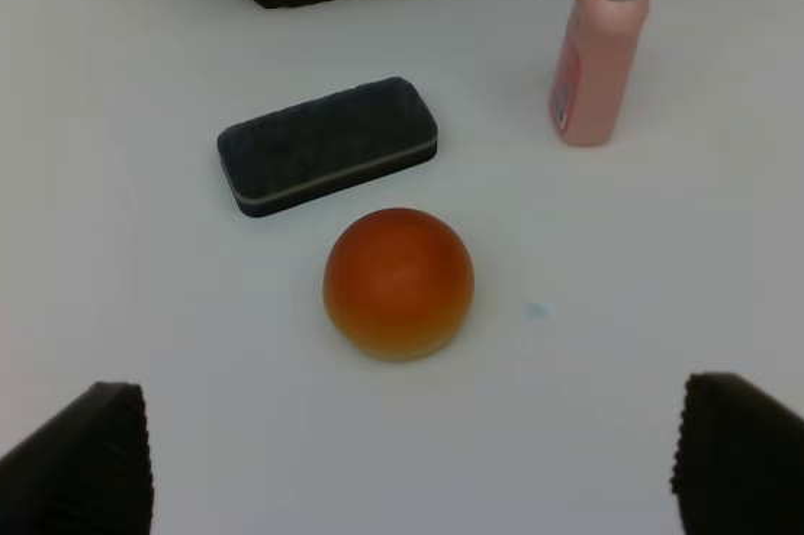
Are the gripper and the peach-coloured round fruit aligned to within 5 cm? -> no
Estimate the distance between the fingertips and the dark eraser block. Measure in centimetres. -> 34.0 cm
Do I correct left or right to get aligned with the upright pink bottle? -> right
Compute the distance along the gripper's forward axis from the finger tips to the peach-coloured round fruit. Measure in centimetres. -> 22.9 cm
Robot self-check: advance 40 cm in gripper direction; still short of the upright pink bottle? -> no
